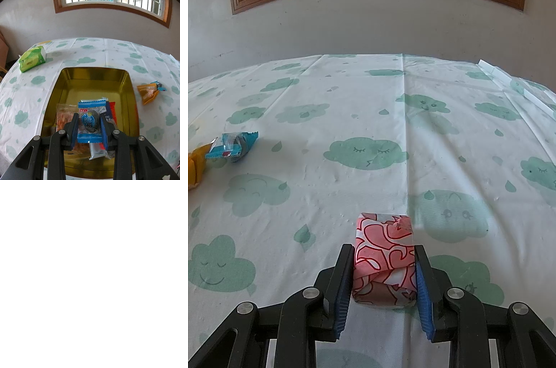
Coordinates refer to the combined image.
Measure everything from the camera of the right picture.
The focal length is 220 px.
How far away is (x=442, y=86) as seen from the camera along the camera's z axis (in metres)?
0.299

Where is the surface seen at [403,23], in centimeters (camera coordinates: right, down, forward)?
(13.8, -76.3, 83.5)

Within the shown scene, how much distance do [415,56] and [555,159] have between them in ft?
1.177

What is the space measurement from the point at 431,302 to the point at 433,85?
30.9 cm

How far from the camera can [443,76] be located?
0.332 metres

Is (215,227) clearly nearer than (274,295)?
No

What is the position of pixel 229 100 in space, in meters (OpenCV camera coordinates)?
(-0.251, -0.148, 0.309)

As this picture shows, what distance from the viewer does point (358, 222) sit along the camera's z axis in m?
0.115

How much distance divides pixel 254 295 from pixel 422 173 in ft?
0.493

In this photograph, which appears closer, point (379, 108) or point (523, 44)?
point (379, 108)

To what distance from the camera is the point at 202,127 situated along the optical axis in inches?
10.03

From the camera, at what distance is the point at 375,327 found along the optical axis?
0.098m

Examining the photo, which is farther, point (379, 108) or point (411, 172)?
point (379, 108)

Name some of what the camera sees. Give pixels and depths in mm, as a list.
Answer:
- cloud-print tablecloth [452,130]: 216 mm
- small blue packet [232,146]: 170 mm

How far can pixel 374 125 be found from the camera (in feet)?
0.729

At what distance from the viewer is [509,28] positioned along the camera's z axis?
2.351ft

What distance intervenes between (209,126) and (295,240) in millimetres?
255

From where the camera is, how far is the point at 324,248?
13.1 centimetres
